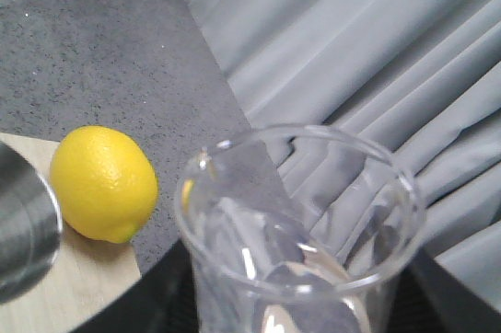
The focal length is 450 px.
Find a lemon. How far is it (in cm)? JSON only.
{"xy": [103, 179], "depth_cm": 29.1}
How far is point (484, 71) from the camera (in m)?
0.56
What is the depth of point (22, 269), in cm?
11.0
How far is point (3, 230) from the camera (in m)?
0.12
